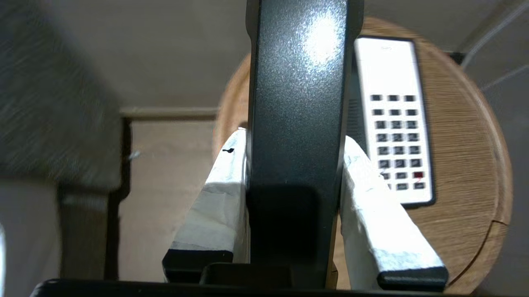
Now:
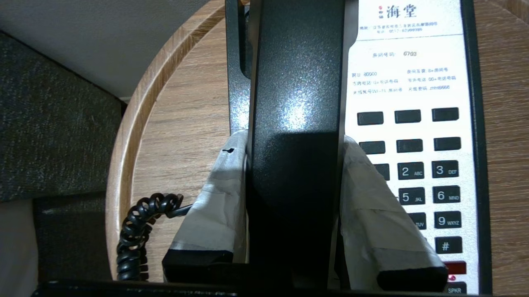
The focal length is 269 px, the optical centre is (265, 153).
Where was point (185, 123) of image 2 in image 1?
hidden
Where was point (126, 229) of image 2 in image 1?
hidden
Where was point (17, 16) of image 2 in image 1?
[76, 29]
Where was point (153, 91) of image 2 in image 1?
[241, 84]
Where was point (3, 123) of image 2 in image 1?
[58, 112]
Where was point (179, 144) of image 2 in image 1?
hidden
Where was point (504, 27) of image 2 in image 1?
[432, 68]
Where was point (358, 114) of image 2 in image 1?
[373, 98]
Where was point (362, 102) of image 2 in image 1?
[375, 93]
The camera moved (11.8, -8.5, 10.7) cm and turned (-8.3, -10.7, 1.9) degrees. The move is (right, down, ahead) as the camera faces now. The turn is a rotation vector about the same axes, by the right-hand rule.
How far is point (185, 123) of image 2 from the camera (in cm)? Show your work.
Same point in image 1: hidden, so can't triangulate
Depth by eye ≈ 21.4 cm
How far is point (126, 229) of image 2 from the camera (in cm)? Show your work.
Same point in image 1: hidden, so can't triangulate
Depth by eye ≈ 18.8 cm
